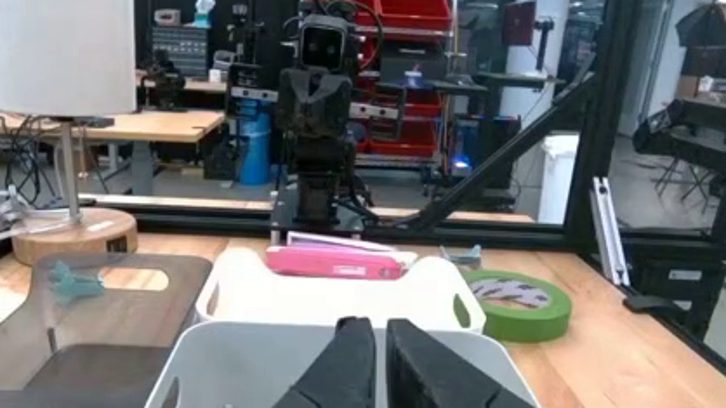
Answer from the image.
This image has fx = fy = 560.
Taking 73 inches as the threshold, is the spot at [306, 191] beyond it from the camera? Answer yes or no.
no
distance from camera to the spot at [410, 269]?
approximately 0.494 meters
